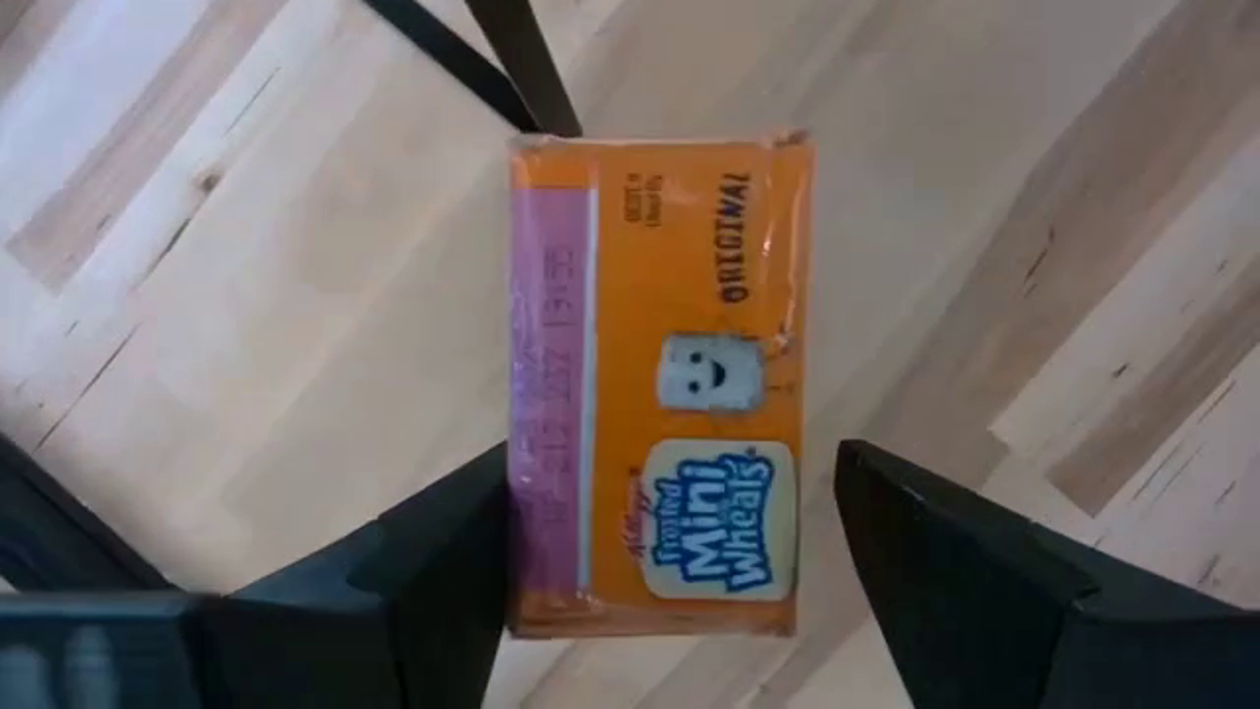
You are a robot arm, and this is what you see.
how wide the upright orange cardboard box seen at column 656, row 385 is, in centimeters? 3.9 cm.
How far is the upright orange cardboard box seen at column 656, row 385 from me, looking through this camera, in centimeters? 8.4 cm.
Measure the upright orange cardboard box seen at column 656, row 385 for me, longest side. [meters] 0.067 m.
